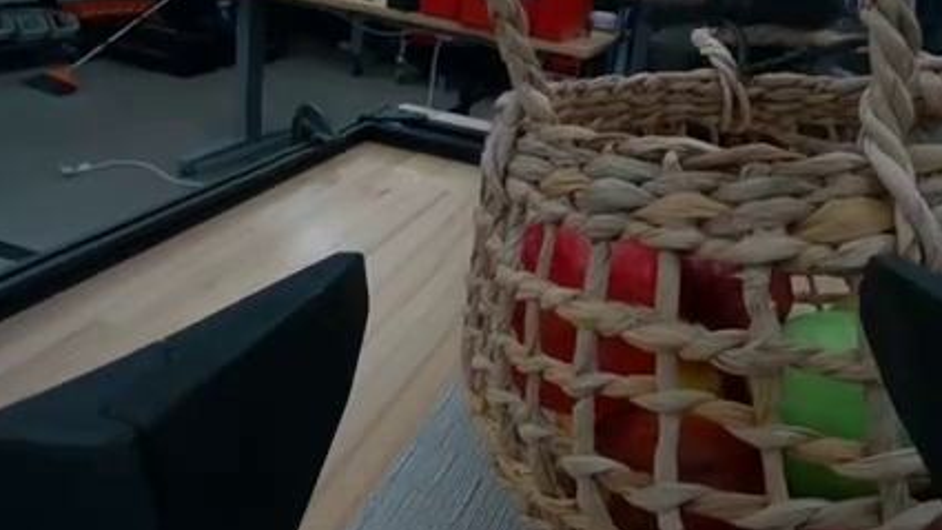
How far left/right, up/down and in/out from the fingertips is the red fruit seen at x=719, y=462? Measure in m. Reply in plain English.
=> Approximately 0.024 metres to the right, 0.060 metres down and 0.031 metres forward.
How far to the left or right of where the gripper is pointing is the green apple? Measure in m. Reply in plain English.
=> Just about 0.044 metres to the right.
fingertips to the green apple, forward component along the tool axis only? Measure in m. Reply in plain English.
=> Roughly 0.027 metres.
